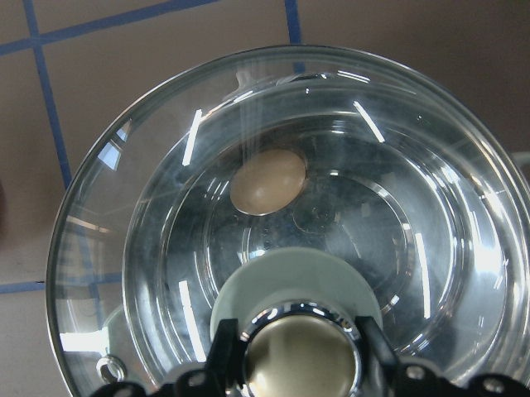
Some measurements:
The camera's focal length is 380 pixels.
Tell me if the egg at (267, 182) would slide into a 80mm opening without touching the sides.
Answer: Yes
